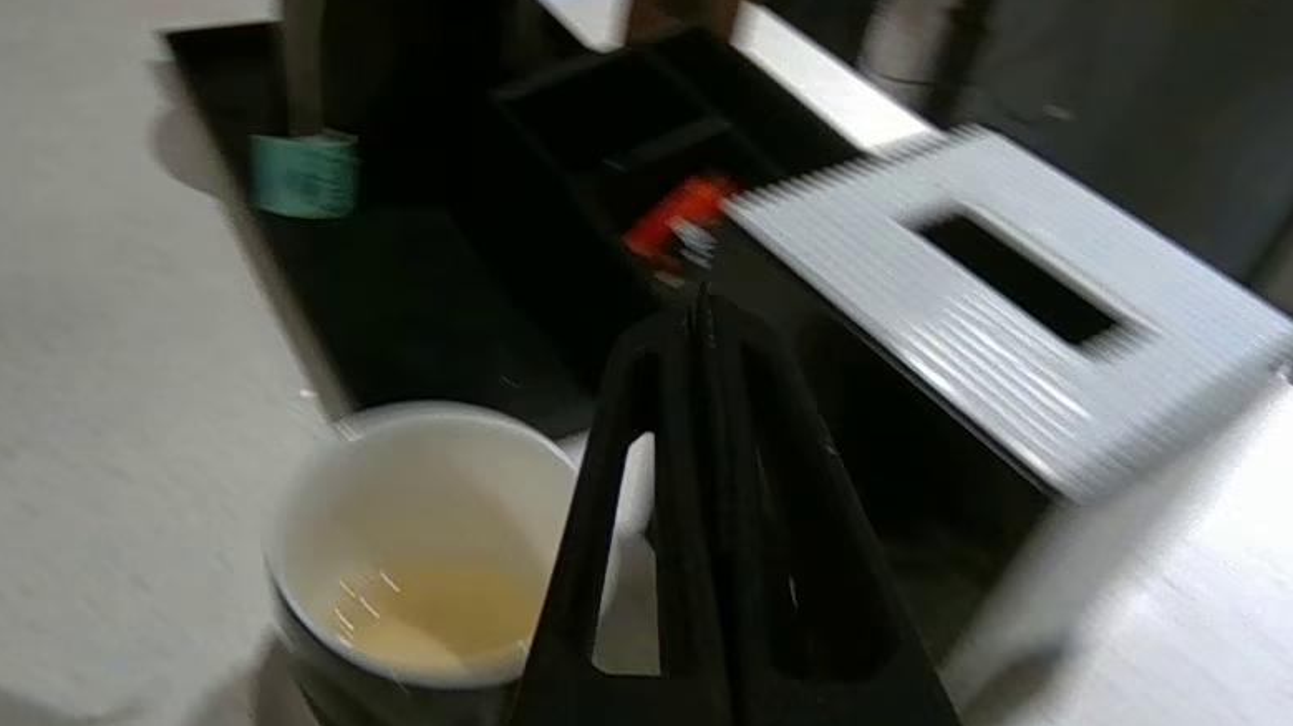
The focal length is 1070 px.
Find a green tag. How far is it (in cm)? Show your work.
Position in the image: (299, 164)
Edge pixels: (254, 175), (355, 175)
Apparent size = 355 - 254 = 101 px
True size: about 4.9 cm
Distance = focal length * true size / apparent size = 1070 * 4.9 / 101 = 51.9 cm
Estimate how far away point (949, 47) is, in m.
1.42
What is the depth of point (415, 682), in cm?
25.5
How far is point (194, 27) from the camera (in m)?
0.66
